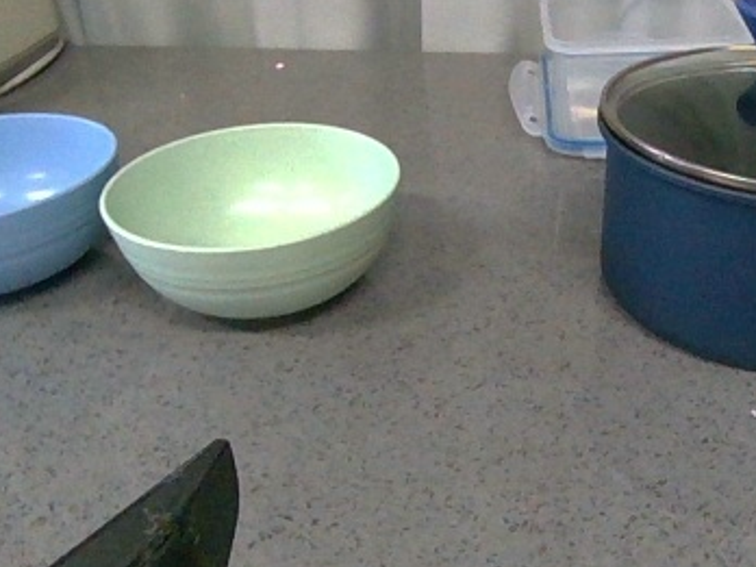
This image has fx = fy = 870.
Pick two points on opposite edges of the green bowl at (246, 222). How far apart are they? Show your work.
Actual size ~ 12.3 cm
Opposite edges: (105, 221), (392, 221)
Size in pixels = 392 - 105 = 287 px
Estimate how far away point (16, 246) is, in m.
0.376
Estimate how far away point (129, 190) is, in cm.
39.7
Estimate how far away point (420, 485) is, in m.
0.304
